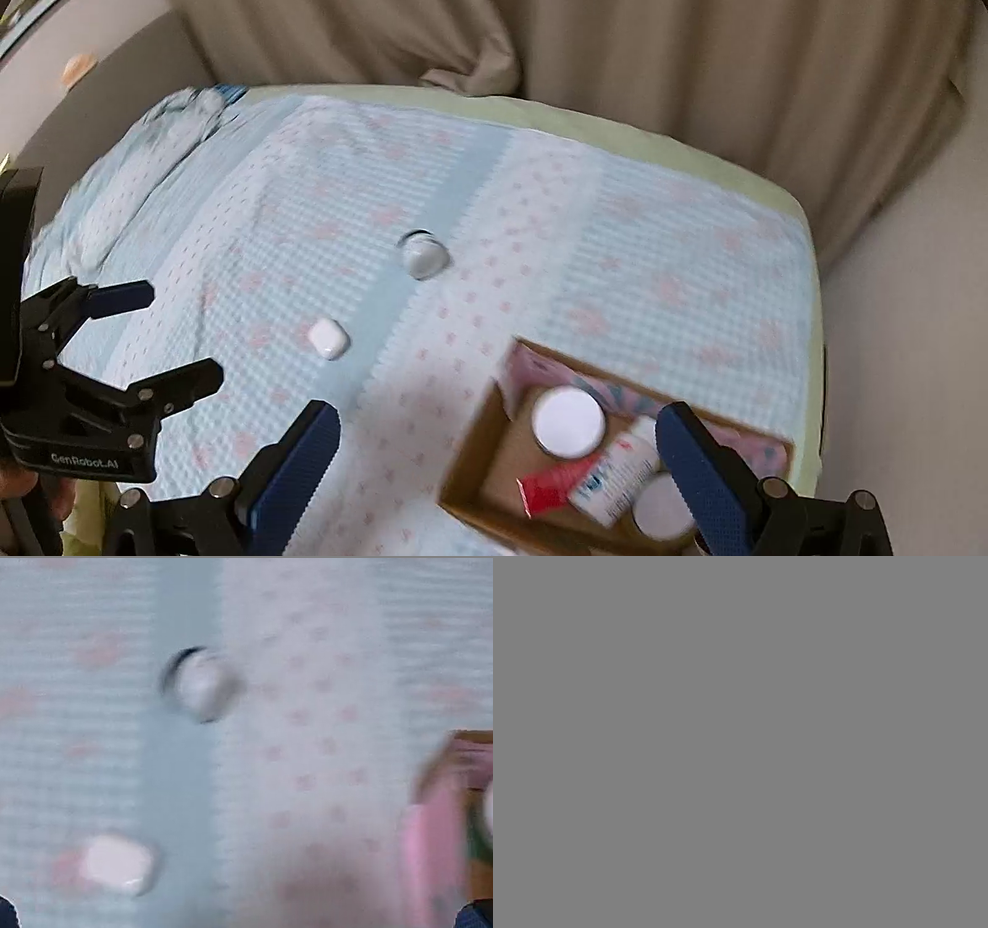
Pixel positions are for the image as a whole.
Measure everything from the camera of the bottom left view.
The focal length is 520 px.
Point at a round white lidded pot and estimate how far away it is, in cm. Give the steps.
Pixel: (201, 684)
Edges: (172, 658), (226, 709)
Apparent size = sqrt((226 - 172)^2 + (709 - 658)^2) = 74 px
Physical size ≈ 7.2 cm
Depth = focal length * physical size / apparent size = 520 * 7.2 / 74 = 50.6 cm
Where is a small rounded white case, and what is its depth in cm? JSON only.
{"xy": [116, 866], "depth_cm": 43.2}
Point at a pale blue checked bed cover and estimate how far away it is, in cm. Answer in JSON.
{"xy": [36, 761], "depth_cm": 47.9}
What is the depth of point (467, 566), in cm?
58.4
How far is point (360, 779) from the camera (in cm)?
48.2
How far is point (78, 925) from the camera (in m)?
0.413
